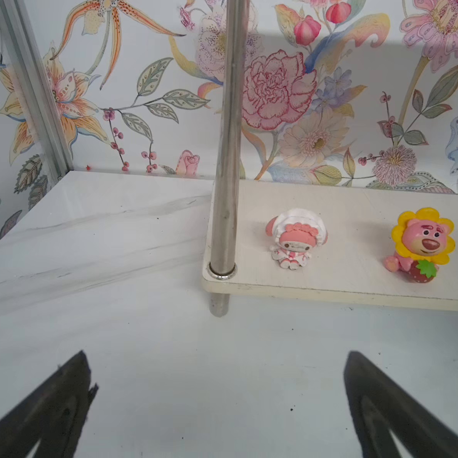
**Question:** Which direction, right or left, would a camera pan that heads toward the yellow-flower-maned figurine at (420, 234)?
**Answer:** right

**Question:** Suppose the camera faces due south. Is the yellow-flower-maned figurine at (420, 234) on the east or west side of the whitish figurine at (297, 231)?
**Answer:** west

